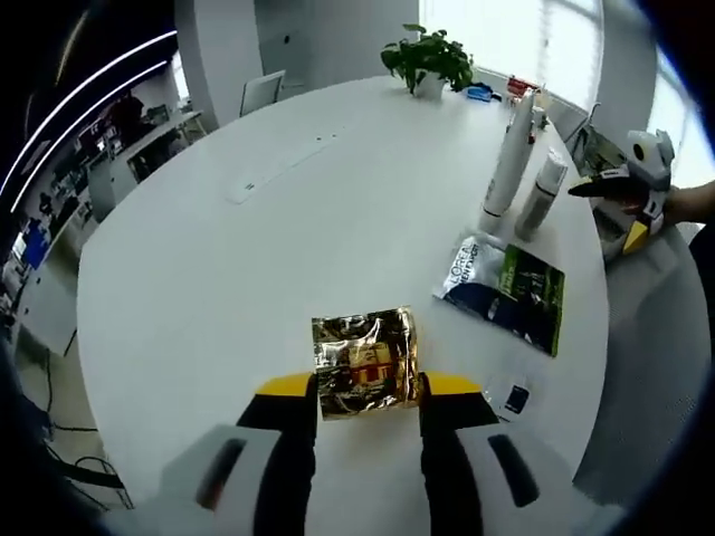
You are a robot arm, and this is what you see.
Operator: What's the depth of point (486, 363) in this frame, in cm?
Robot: Close to 18.0cm.
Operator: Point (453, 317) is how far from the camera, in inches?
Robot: It's 8.3in away.
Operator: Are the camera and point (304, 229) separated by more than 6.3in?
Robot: yes
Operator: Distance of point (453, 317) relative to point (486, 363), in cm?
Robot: Straight line: 5.6cm.
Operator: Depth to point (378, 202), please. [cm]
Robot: Roughly 31.4cm from the viewpoint.
